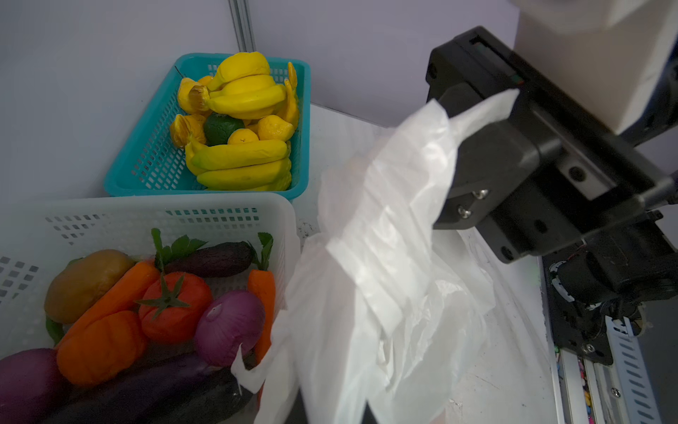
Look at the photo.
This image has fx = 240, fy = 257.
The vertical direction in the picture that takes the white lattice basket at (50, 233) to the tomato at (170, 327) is down.
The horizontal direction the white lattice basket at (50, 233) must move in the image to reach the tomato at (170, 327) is right.
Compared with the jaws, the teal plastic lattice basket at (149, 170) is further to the left in the image.
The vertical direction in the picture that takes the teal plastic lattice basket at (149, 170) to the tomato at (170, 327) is down.
